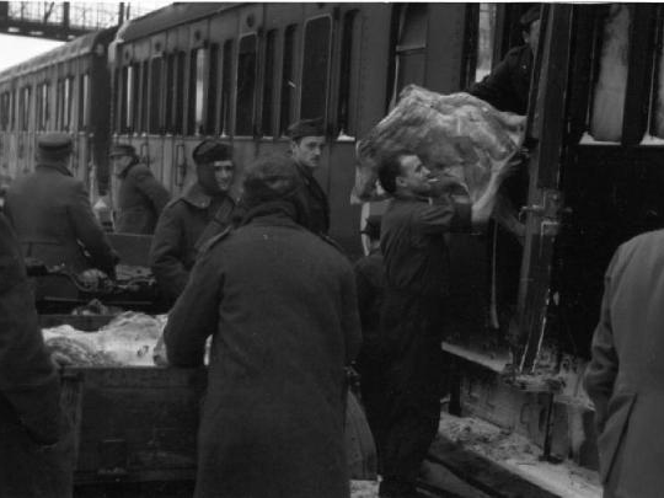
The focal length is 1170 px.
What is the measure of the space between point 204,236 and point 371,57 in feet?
6.65

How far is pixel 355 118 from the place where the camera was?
7.71 meters

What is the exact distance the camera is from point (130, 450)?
14.1 feet

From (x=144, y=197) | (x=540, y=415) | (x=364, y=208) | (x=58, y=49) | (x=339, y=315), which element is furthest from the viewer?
(x=58, y=49)

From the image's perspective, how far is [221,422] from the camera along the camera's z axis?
3670mm

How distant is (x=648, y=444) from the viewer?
126 inches

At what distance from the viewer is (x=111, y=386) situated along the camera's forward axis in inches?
167

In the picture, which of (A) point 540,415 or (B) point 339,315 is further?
(A) point 540,415

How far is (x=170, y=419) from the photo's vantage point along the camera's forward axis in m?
4.32

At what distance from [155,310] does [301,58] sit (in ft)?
9.39

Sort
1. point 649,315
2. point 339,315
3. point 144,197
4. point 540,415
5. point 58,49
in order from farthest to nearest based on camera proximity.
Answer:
point 58,49 > point 144,197 > point 540,415 > point 339,315 > point 649,315

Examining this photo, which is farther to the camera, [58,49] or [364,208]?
[58,49]

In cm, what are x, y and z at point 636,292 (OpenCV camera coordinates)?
(84, 12, 325)

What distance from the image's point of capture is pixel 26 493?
325 cm

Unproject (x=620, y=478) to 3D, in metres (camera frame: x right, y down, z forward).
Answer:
(0.81, 0.65, 3.32)

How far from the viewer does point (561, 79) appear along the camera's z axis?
17.8 feet

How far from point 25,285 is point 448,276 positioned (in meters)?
3.10

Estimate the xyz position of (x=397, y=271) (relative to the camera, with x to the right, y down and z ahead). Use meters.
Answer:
(0.32, 0.11, 5.75)

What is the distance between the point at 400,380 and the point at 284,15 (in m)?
4.18

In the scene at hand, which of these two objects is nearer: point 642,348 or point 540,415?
point 642,348

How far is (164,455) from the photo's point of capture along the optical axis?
4.34 m

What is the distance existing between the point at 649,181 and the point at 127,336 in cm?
243

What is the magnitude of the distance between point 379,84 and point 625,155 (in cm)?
230
